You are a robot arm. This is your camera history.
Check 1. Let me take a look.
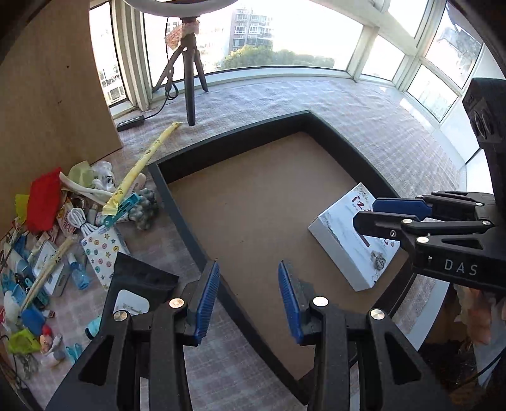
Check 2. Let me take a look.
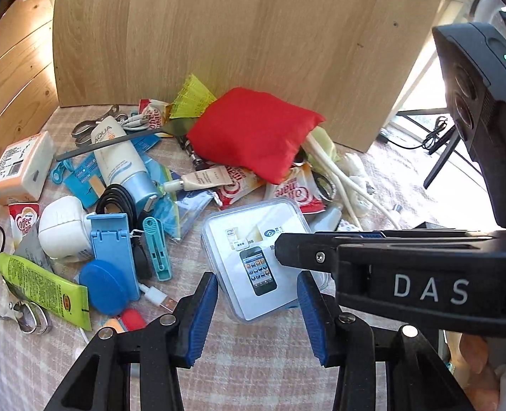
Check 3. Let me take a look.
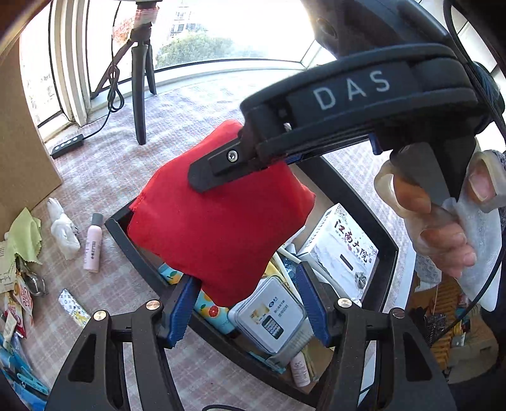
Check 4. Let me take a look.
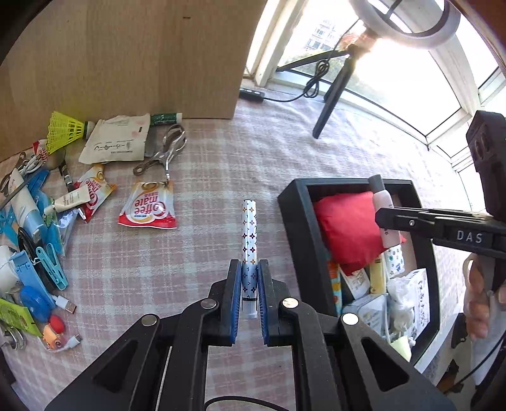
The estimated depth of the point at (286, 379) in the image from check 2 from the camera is 14.0 centimetres.
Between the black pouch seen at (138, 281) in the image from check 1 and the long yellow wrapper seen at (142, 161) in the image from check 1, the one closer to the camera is the black pouch.
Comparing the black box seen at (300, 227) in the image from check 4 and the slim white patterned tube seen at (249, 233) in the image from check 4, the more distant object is the black box.
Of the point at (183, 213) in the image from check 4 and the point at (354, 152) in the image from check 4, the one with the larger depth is the point at (354, 152) in the image from check 4.
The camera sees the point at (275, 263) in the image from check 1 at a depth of 24.4 centimetres.
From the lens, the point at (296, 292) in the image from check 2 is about 11.5 centimetres away.
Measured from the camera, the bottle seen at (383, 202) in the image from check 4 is 15.8 centimetres away.
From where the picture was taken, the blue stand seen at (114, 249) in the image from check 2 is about 14.1 centimetres away.
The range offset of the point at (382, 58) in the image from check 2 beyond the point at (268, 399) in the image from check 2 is 5.5 centimetres.
